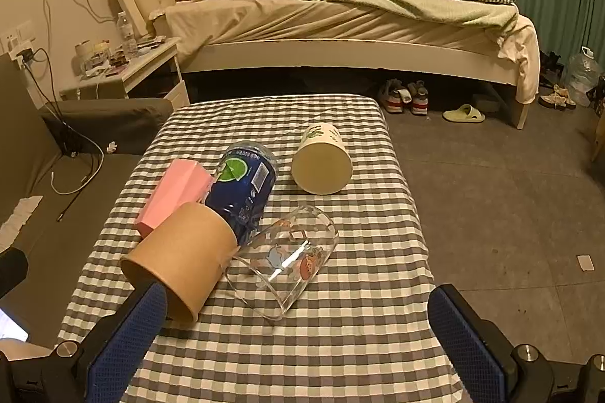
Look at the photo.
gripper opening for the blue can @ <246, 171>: 5.9 cm
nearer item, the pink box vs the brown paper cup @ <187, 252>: the brown paper cup
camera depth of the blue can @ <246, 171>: 32.8 cm
